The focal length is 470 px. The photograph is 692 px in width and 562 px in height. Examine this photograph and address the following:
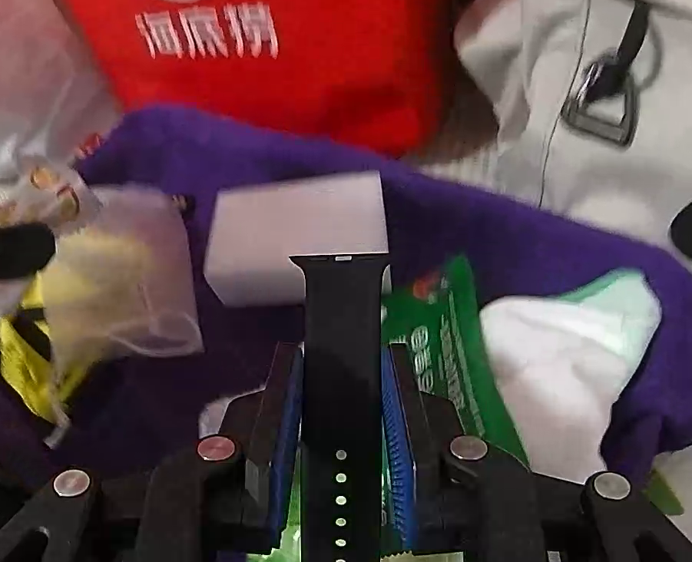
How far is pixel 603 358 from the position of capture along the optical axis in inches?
5.48

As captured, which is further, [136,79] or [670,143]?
[136,79]

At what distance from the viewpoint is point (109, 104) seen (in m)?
0.321

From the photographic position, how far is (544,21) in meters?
0.175

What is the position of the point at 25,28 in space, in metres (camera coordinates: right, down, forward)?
(-0.230, -0.174, 0.244)

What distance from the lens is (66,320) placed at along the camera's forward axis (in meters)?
0.193

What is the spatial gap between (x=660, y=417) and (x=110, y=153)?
325 millimetres

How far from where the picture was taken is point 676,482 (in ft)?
0.500

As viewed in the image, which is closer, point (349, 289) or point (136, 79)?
point (349, 289)

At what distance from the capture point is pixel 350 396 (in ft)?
0.393

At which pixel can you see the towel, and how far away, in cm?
(194, 146), 26.9 cm

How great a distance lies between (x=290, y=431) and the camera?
3.62 inches

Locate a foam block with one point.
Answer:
(298,246)

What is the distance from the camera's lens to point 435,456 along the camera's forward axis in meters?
0.081

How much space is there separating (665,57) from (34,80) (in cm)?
38.1

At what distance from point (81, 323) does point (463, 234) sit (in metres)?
0.181

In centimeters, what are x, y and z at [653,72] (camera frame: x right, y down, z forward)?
(12.5, -8.1, 14.7)

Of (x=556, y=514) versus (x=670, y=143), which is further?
(x=670, y=143)

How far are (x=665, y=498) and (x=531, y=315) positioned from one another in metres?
0.106
